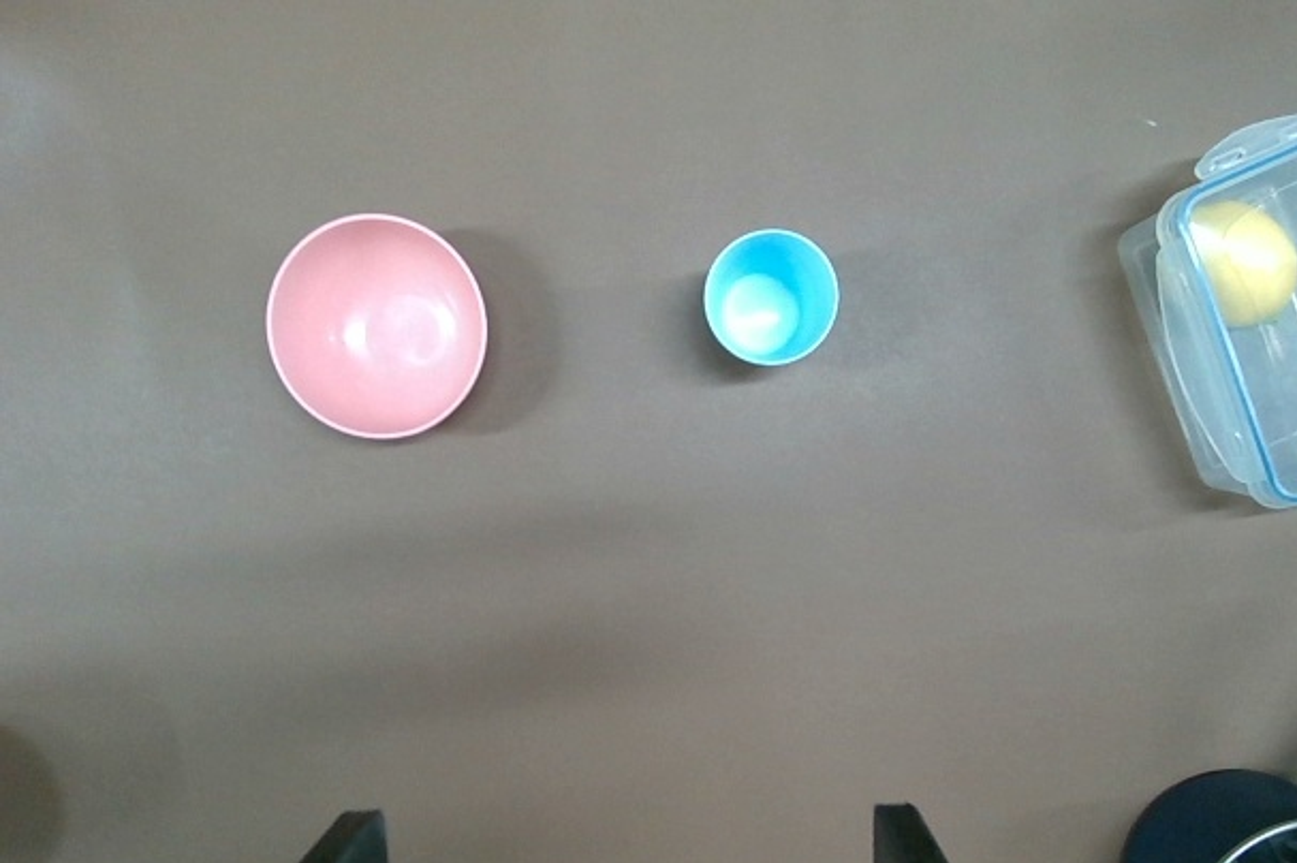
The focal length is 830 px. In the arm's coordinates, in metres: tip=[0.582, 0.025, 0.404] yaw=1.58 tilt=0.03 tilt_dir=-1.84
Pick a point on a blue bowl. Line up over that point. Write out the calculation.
Blue bowl: pixel (772, 293)
Going straight down, the gripper lands at: (683, 538)
Gap right in the picture ≈ 0.060 m
Gap up in the picture ≈ 0.162 m
Picture right, in the arm's axes = (cos(yaw), sin(yaw)) = (cos(1.58), sin(1.58)) = (-0.009, 1.000)
Picture up, in the arm's axes = (-sin(yaw), cos(yaw)) = (-1.000, -0.009)
Move = gap right * picture right + gap up * picture up = 0.060 * (-0.009, 1.000) + 0.162 * (-1.000, -0.009) = (-0.163, 0.059) m
New position = tip + move = (0.582, 0.025) + (-0.163, 0.059) = (0.419, 0.084) m
Distance to move = sqrt((-0.163)^2 + 0.059^2) = 0.173 m
Already lined up (within 0.02 m)? 0.173 >= 0.02, so no
